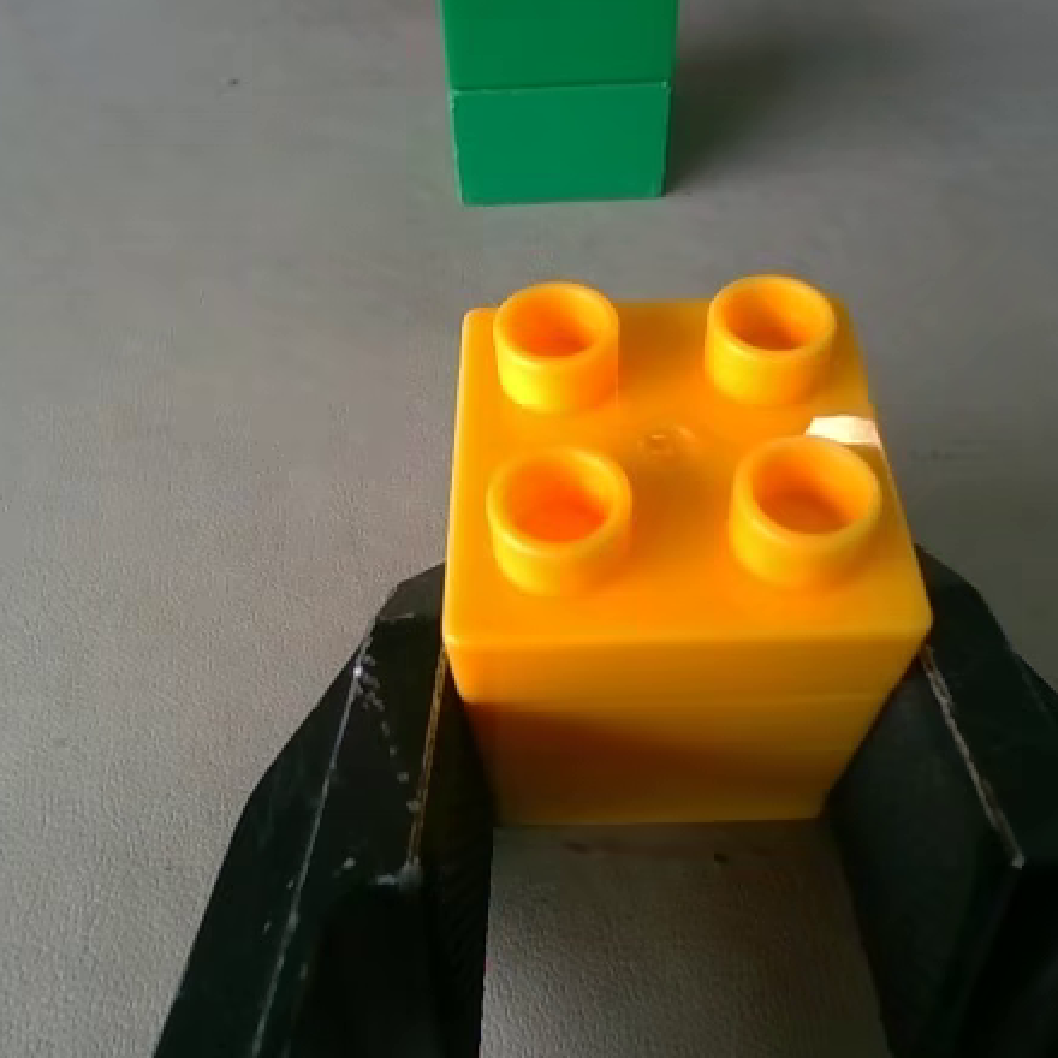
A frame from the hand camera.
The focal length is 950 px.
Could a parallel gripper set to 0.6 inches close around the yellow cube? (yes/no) No.
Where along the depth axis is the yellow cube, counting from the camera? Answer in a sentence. I'd say 2.7 inches.
